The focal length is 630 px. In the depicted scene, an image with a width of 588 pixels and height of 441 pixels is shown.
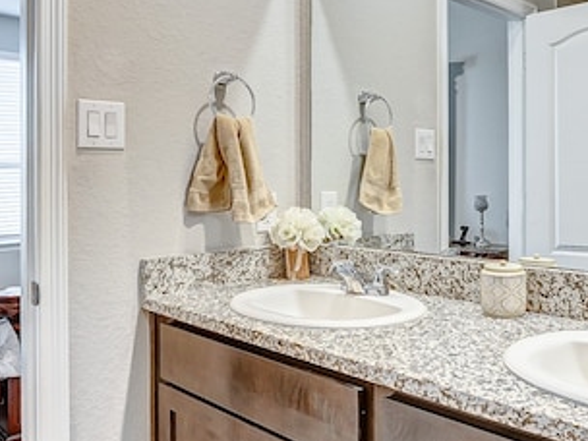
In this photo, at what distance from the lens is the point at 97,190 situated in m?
1.52

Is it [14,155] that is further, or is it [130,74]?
[14,155]

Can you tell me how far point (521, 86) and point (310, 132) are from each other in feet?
2.23

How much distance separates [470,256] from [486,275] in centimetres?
23

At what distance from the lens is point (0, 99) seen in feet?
17.3

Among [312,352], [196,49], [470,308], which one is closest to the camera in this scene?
[312,352]

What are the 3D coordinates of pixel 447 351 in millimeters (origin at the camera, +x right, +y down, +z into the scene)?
(263, 222, 1054)

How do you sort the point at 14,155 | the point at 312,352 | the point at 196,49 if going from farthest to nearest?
1. the point at 14,155
2. the point at 196,49
3. the point at 312,352

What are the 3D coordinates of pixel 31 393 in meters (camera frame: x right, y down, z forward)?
(-0.59, 0.39, 1.46)

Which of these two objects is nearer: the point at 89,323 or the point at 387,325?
the point at 387,325

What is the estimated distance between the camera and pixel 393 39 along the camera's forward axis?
5.86 feet

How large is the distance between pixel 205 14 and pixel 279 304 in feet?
2.68

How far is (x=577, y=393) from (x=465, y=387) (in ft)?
0.48

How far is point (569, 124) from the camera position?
1.37m

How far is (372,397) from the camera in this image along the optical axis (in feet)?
3.37

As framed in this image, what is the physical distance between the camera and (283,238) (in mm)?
1794

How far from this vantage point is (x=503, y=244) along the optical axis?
4.93 feet

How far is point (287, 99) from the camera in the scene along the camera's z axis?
1939 millimetres

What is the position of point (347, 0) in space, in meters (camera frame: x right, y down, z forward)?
(0.16, -0.66, 1.88)

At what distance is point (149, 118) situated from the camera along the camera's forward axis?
1617 mm

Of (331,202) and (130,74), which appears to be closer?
(130,74)

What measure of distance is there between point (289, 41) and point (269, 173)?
1.36 ft

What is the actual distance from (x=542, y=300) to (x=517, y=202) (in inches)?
10.2
